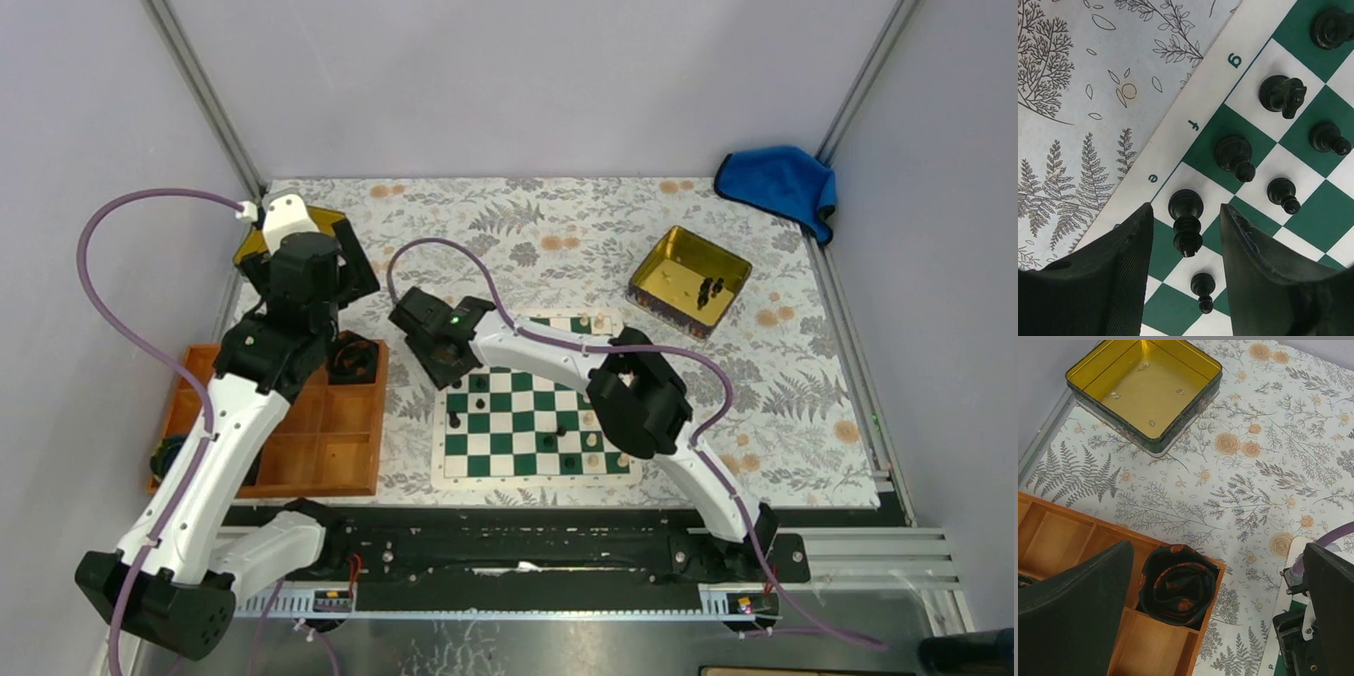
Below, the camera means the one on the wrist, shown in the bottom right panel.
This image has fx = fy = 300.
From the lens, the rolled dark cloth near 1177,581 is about 36.2 cm away.
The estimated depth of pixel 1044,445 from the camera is 50.0 cm.
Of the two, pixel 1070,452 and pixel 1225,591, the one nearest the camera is pixel 1225,591.
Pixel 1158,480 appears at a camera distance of 45.9 cm.
